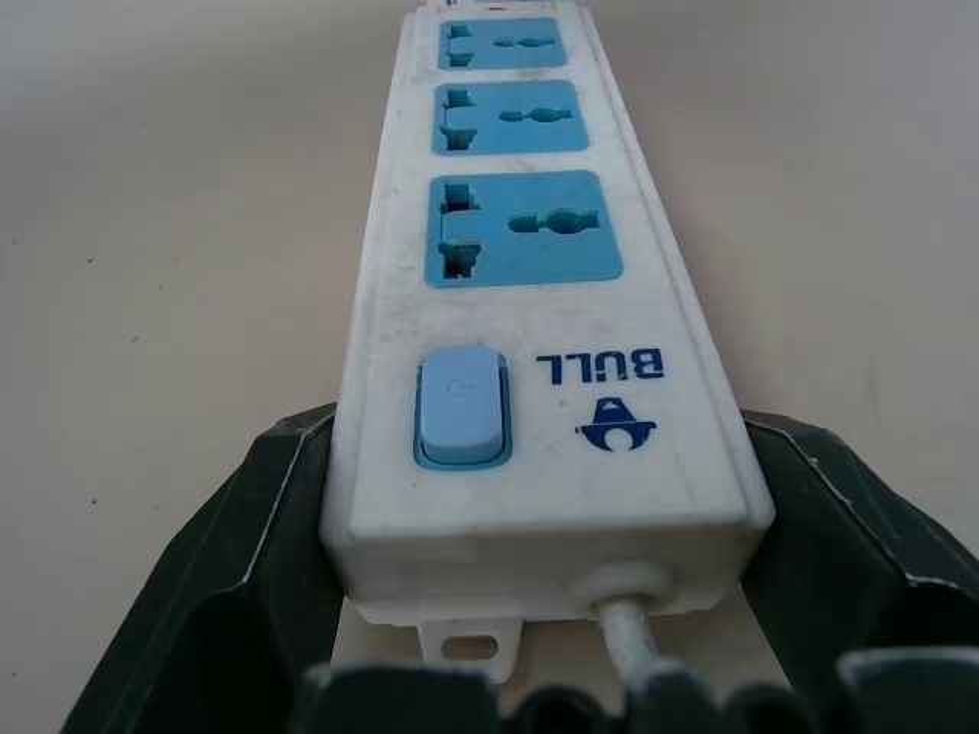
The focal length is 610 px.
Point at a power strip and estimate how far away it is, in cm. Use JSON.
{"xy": [542, 459], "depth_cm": 7.4}
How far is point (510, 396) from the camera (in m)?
0.080
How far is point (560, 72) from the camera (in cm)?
14.1
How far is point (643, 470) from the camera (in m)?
0.073
